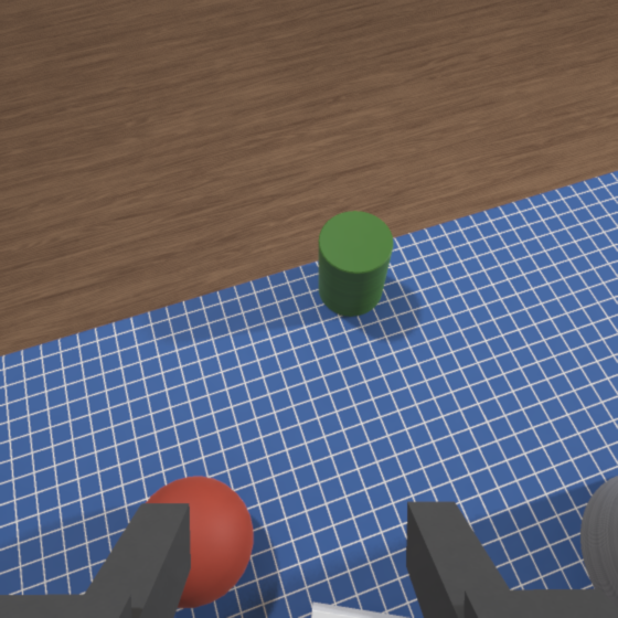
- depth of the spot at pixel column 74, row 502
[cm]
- 27.9 cm
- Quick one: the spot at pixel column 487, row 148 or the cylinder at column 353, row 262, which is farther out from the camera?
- The spot at pixel column 487, row 148
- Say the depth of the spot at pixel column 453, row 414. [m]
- 0.298 m
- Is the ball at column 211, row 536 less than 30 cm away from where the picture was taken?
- Yes
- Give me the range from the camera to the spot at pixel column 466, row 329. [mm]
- 322 mm
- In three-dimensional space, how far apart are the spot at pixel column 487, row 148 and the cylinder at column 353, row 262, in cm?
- 136.0 cm
